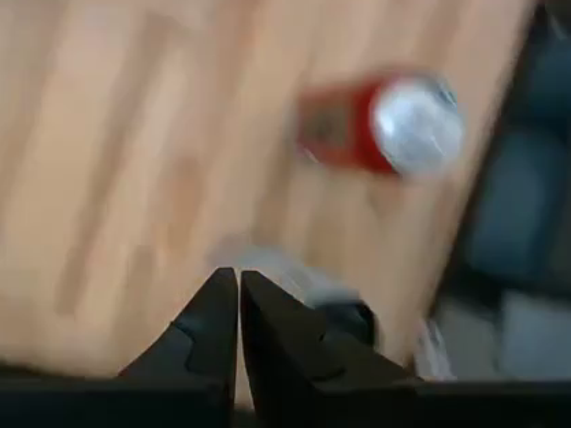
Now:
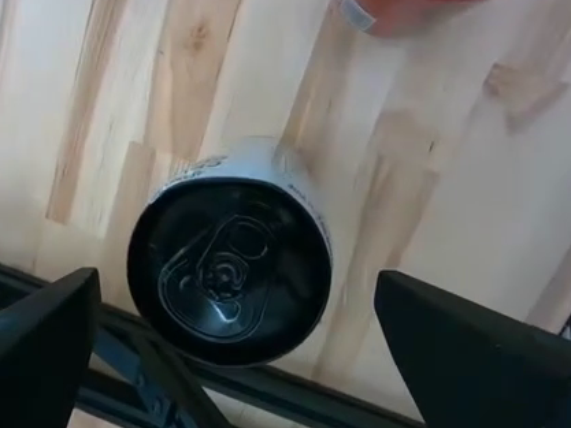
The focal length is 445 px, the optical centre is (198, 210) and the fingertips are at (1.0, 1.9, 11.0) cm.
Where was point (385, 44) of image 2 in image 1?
[309, 169]
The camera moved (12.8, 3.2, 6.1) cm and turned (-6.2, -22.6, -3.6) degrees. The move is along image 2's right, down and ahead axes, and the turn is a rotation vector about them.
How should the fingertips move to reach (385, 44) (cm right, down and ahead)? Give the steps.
Same point in image 1: (309, 169)
Lens distortion: small
Without the rotation = (309, 169) rotated by (6.2, 22.6, 3.6) degrees = (538, 120)
Shift in x = 538 - 385 = 153 px
Pixels from centre = 538 - 198 = 340 px
Depth = (focal length · move right - pixels from centre · move ahead) / shift = (445 · 12.8 - 340 · 6.1) / 153 = (5696 - 2074) / 153 = 3622 / 153 = 23.7 cm
Right of the camera ≈ 10.1 cm
Down from the camera ≈ -8.9 cm
From the fingertips = (right, down, depth) - fingertips = (10.1, -8.9, 23.7) - (1.0, 1.9, 11.0) = (9.1, -10.8, 12.7) cm
Between the fingers? no
